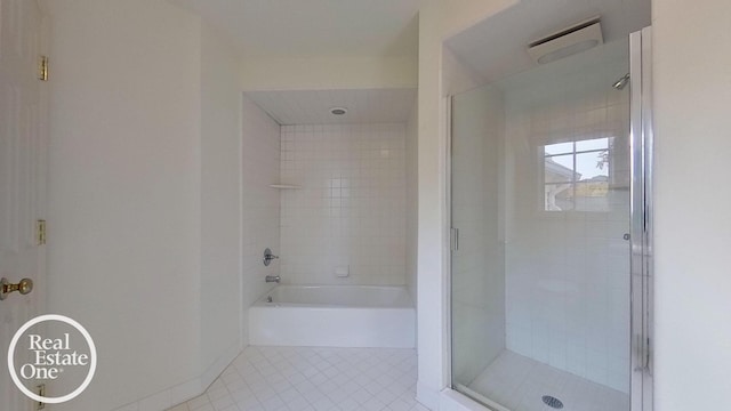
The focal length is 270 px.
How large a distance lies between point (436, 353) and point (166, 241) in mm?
1724

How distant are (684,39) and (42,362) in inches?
110

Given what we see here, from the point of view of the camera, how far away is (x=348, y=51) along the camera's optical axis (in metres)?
2.10

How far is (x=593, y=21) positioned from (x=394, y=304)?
239 cm

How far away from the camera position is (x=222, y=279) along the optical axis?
1.94m

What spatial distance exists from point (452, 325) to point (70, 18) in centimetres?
257

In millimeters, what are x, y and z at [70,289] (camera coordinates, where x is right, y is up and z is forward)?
(-1425, -405, 1294)

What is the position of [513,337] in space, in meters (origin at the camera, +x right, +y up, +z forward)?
(1.15, -1.02, 2.08)

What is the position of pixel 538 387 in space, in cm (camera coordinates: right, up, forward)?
(109, -115, 169)

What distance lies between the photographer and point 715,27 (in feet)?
2.54

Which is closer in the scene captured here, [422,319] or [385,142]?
[422,319]

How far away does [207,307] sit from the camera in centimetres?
176

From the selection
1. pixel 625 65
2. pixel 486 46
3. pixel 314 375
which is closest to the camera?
pixel 625 65

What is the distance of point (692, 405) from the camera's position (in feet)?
2.64

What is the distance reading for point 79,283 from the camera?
4.33 ft

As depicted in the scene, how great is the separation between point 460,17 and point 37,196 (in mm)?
2187

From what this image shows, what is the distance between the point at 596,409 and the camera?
1.53 meters

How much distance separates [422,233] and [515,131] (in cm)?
118

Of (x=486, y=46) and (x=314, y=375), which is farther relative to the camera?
(x=314, y=375)

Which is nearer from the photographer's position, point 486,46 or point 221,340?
point 486,46

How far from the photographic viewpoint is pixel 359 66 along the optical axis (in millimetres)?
2174

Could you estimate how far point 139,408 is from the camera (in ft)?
4.83

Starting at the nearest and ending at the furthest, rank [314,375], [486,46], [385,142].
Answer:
[486,46] < [314,375] < [385,142]
